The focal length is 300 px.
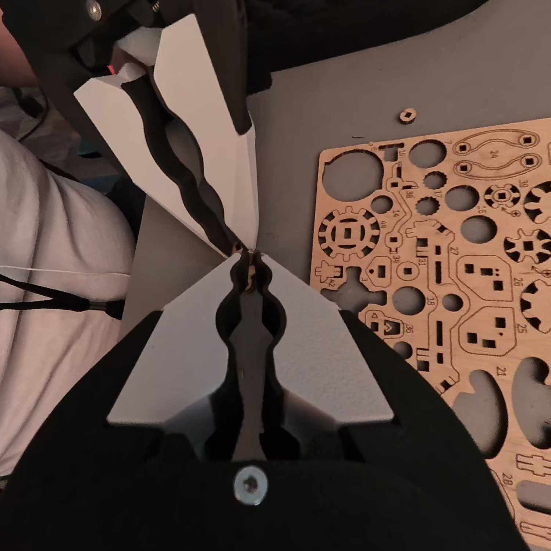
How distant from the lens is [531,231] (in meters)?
0.13

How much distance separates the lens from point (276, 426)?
0.14 metres

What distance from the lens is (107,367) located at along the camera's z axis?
2.87 inches

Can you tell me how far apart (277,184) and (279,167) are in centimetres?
1.1

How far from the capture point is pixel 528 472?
4.40 inches

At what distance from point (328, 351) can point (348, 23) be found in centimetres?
18.9

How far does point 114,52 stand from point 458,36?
0.576 ft

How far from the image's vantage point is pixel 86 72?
0.380ft

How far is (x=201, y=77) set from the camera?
4.31 inches

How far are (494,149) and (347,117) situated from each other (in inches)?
2.93

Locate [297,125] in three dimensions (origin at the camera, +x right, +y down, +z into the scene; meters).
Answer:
(0.012, -0.091, 0.185)

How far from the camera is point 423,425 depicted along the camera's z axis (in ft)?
0.21

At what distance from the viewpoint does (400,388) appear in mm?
73

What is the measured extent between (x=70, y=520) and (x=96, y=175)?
1467 millimetres

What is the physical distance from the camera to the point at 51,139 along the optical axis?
1.53m

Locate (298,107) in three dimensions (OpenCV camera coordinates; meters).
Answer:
(0.013, -0.104, 0.188)

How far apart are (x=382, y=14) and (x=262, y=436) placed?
0.761 ft

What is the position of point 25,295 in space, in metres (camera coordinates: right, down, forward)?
(-0.209, 0.017, 0.232)
